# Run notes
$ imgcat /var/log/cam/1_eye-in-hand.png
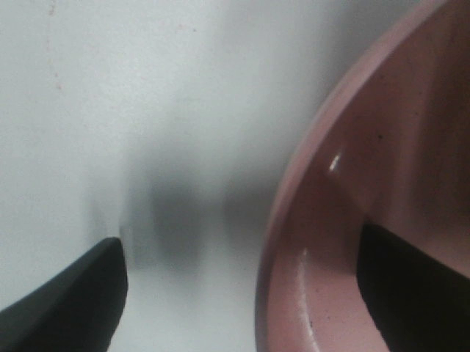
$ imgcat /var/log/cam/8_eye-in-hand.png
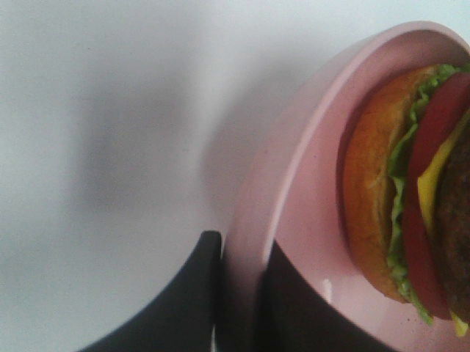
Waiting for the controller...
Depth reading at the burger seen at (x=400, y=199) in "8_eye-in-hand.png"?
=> 0.130 m or so.
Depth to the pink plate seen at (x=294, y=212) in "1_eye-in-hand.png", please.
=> It's 0.115 m away.
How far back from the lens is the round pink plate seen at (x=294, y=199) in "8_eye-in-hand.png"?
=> The camera is 0.134 m from the round pink plate seen at (x=294, y=199) in "8_eye-in-hand.png".
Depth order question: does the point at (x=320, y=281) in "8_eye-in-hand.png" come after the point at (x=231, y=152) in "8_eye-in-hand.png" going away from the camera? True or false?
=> False
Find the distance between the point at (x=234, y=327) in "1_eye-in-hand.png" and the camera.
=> It's about 0.132 m away.
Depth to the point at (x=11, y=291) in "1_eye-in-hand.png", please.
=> I'd estimate 0.130 m.
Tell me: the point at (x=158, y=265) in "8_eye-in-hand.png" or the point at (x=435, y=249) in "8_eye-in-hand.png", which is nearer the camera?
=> It's the point at (x=435, y=249) in "8_eye-in-hand.png".
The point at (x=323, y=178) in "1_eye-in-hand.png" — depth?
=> It's 0.113 m away.
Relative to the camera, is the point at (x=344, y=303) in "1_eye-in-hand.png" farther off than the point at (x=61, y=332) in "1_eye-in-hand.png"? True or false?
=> True
